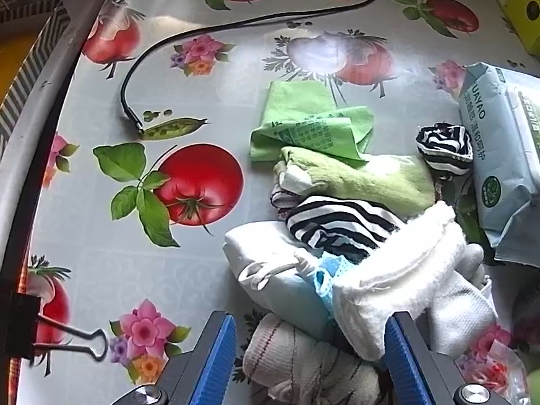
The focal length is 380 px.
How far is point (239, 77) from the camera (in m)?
0.314
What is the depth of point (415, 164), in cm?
26.1
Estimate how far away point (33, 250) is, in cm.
24.3
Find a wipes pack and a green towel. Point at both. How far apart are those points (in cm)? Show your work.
Wipes pack: at (535, 187), depth ≈ 23.0 cm
Green towel: at (298, 120), depth ≈ 26.9 cm
Gap across the image ≈ 17.2 cm
Depth gap = 26.9 − 23.0 = 3.9 cm
Straight-line distance = √(gap across the image² + depth gap²) = √(17.2² + 3.9²) = 17.6 cm
